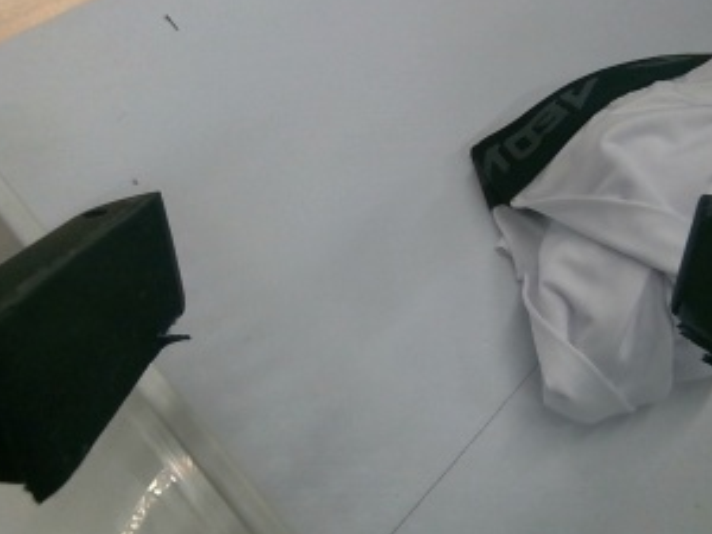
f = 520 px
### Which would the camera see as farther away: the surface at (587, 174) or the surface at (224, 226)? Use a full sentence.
Out of the surface at (587, 174) and the surface at (224, 226), the one further from the camera is the surface at (224, 226).

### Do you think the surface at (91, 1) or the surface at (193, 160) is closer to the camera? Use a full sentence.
Of the surface at (91, 1) and the surface at (193, 160), nearest the camera position is the surface at (193, 160).

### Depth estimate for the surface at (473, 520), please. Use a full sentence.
From the viewpoint of this photo, the surface at (473, 520) is 18.2 centimeters away.

